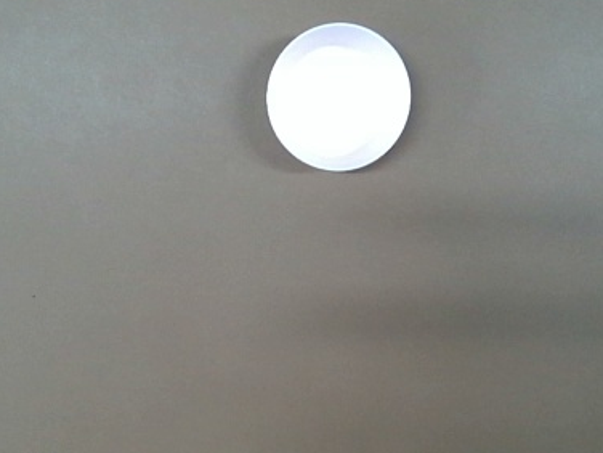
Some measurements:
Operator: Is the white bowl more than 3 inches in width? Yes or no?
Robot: Yes
